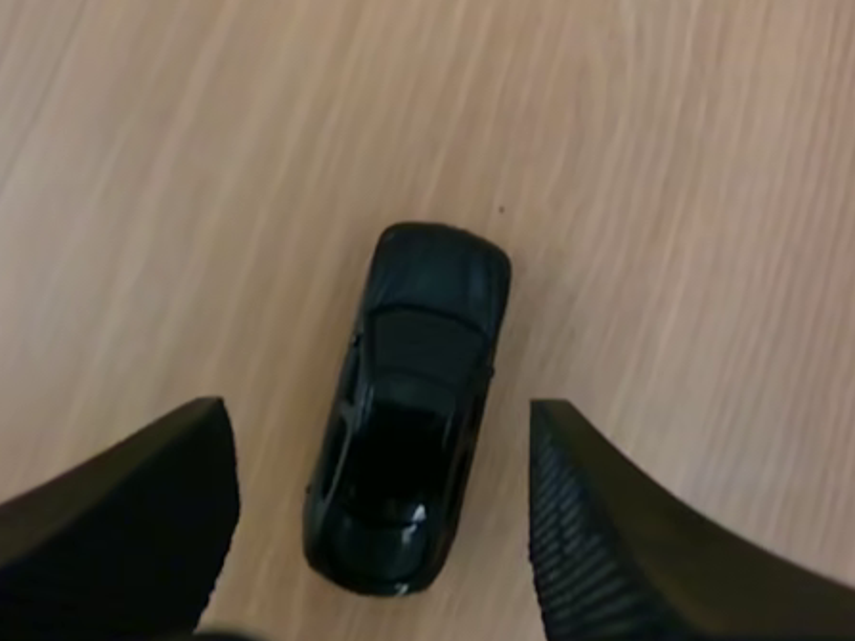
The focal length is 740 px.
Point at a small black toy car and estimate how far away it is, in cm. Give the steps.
Location: (387, 490)
Opposite edges: (358, 592), (459, 231)
Size in pixels = sqrt((459 - 358)**2 + (592 - 231)**2) = 375 px
Actual size ~ 6.8 cm
Distance = focal length * actual size / size in pixels = 740 * 6.8 / 375 = 13.4 cm
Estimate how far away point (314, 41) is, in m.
0.161
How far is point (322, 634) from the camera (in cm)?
14.6
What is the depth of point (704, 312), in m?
0.161
